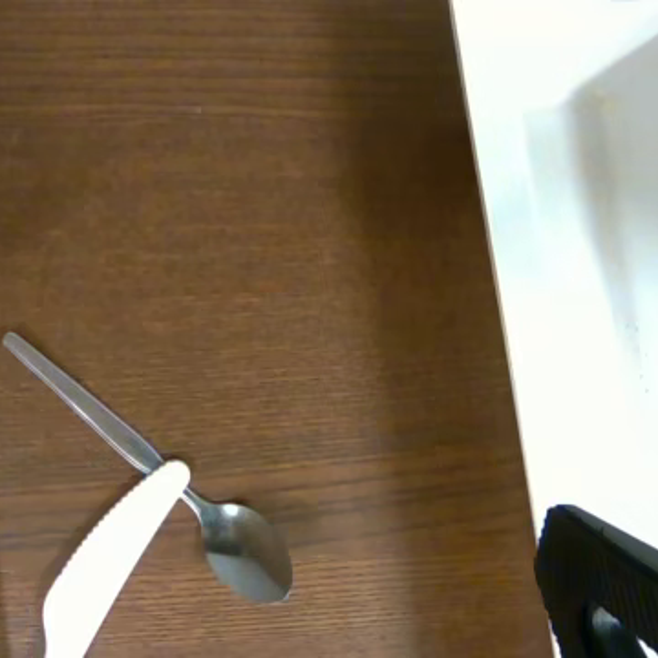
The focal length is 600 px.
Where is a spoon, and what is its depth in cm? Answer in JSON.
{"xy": [249, 558], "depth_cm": 21.0}
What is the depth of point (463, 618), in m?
0.227
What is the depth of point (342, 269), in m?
0.237
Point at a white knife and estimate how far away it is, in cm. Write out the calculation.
Location: (95, 574)
Edges: (83, 541), (130, 569)
Apparent span = sqrt((130 - 83)^2 + (569 - 541)^2) = 55 px
True span ≈ 2.0 cm
Depth = focal length * true span / apparent span = 600 * 2.0 / 55 = 21.8 cm
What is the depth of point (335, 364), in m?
0.233
